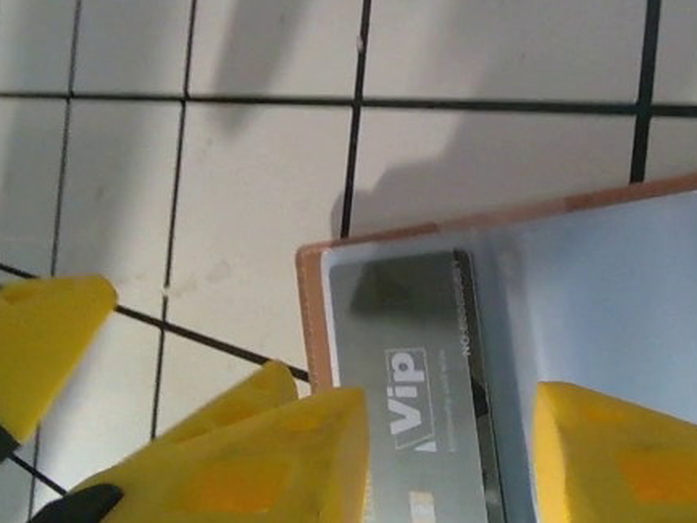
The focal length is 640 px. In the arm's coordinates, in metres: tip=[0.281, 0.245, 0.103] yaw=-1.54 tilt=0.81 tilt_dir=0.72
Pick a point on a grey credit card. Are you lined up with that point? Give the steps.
Grey credit card: at (420, 384)
Spot straight below the gripper: (629, 349)
Error right in the picture: about -0.062 m
Error up in the picture: about -0.013 m
Picture right, in the arm's axes = (cos(yaw), sin(yaw)) = (cos(-1.54), sin(-1.54)) = (0.031, -1.000)
Picture up, in the arm's axes = (-sin(yaw), cos(yaw)) = (1.000, 0.031)
Move = error right * picture right + error up * picture up = -0.062 * (0.031, -1.000) + (-0.013) * (1.000, 0.031) = (-0.015, 0.062) m
Goal = tip + move = (0.281, 0.245) + (-0.015, 0.062) = (0.266, 0.307) m
Distance to move = sqrt((-0.015)^2 + 0.062^2) = 0.064 m
Lined up (within 0.02 m)? 0.064 >= 0.02, so no
